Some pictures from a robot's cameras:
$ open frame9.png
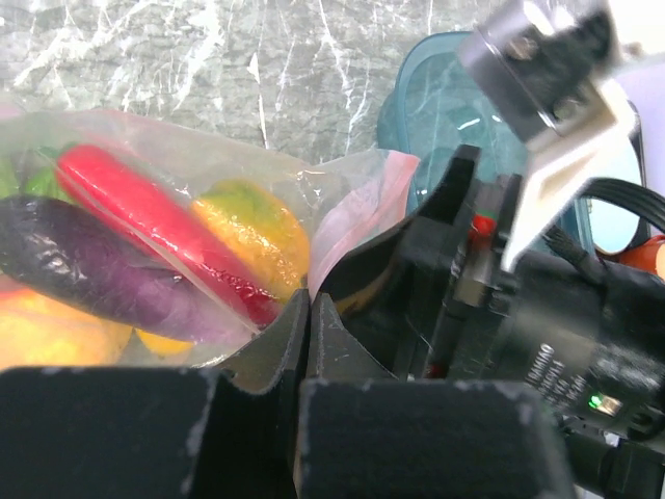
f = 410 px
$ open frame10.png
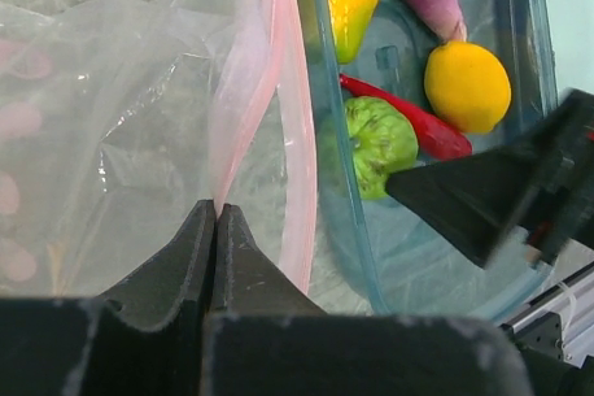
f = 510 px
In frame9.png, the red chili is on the left.
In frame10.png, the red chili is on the right.
